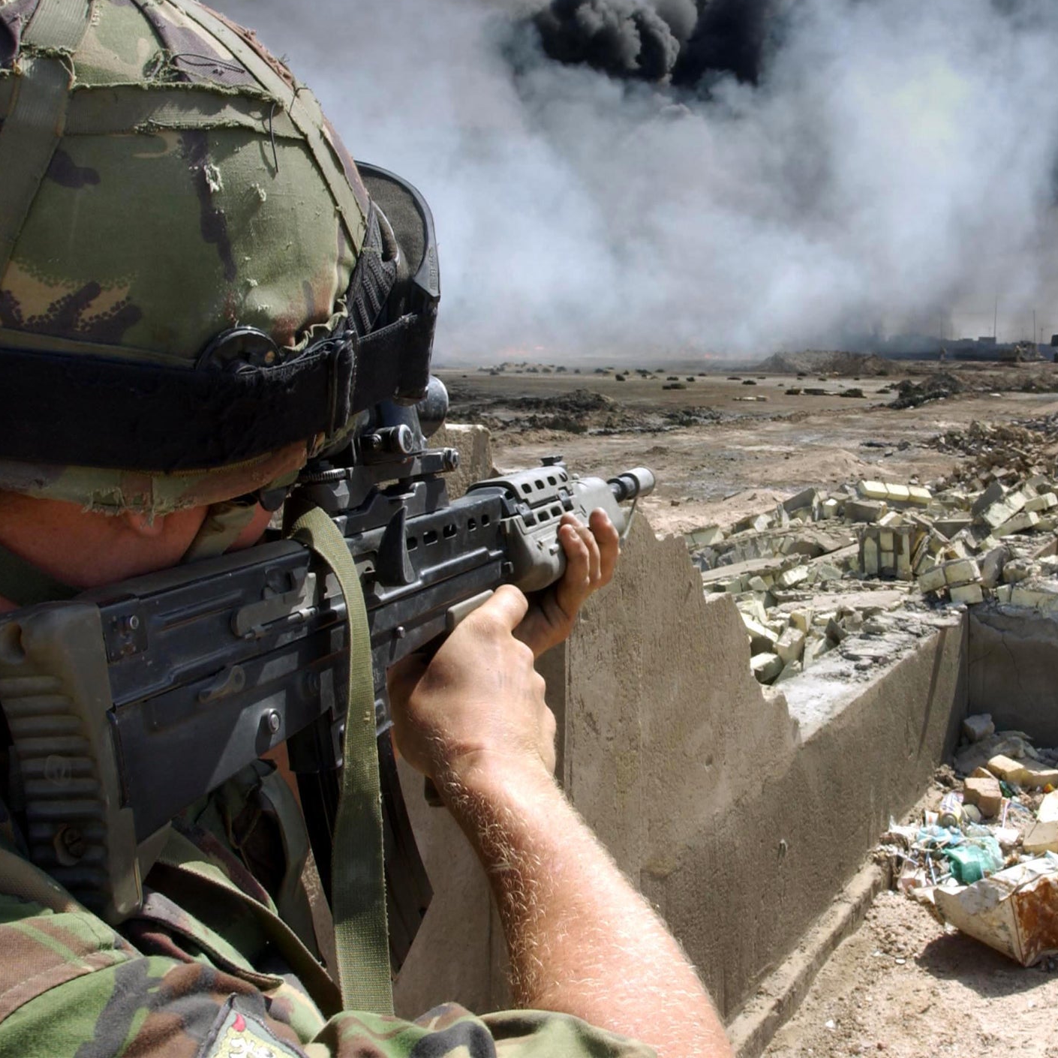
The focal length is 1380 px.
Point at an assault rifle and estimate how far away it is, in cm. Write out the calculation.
Pixel: (266, 656)
Opposite edges: (27, 808), (649, 471)
Size in pixels = √((649 − 27)² + (808 − 471)²) = 707 px
True size ≈ 46.0 cm
Depth = focal length × true size ÷ size in pixels = 1380 × 46.0 ÷ 707 = 89.8 cm
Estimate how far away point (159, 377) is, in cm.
83.6
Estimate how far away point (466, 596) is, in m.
1.067
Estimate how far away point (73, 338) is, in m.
0.824
